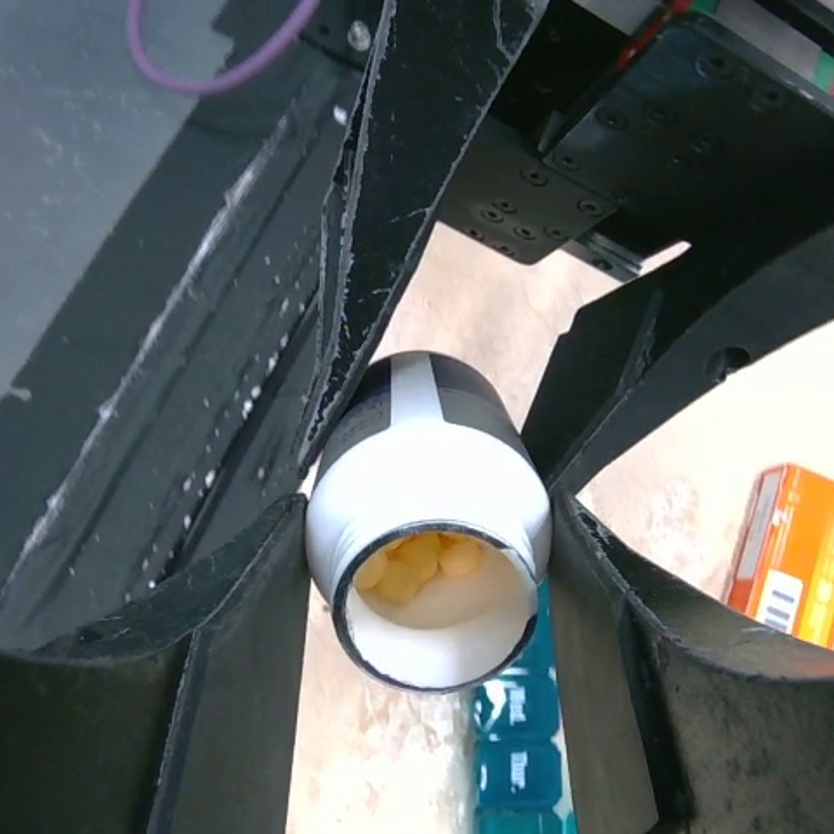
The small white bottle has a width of 1.8 inches.
